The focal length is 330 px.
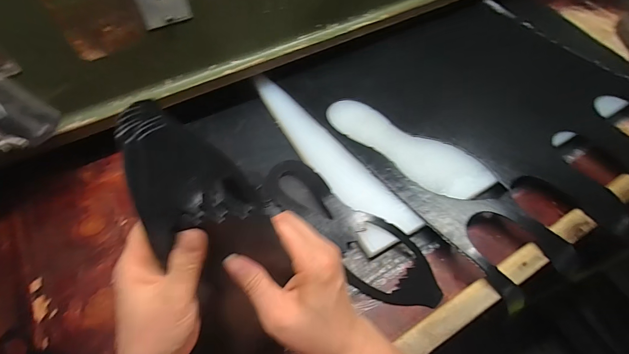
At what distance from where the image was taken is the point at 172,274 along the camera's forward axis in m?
0.226

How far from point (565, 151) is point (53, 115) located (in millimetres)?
780

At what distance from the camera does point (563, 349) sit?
1.129 meters

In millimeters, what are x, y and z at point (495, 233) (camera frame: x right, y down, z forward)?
(273, 85, 496)

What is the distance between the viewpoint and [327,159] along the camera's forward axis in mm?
528

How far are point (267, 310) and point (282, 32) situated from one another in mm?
481

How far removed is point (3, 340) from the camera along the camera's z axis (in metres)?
0.412

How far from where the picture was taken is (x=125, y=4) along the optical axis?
410 mm

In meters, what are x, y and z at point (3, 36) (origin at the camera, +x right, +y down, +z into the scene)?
(-0.354, -0.159, 0.373)

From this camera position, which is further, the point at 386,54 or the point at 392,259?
the point at 386,54

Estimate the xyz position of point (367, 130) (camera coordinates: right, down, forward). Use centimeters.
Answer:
(8.9, -7.9, 55.4)

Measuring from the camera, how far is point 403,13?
644mm

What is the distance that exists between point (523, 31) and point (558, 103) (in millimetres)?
183

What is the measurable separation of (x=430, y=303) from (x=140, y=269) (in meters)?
0.372

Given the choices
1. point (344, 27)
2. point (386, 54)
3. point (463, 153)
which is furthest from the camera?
point (386, 54)

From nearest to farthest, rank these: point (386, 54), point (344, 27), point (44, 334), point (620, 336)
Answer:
point (44, 334) → point (344, 27) → point (386, 54) → point (620, 336)

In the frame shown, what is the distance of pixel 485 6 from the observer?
0.720m

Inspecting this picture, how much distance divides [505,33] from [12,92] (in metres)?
0.847

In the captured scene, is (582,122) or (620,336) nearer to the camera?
(582,122)

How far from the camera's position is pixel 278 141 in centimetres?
58.5

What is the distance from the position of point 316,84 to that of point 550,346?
124.2 cm

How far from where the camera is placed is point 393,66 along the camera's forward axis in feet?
2.346

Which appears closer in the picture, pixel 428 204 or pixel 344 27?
pixel 428 204
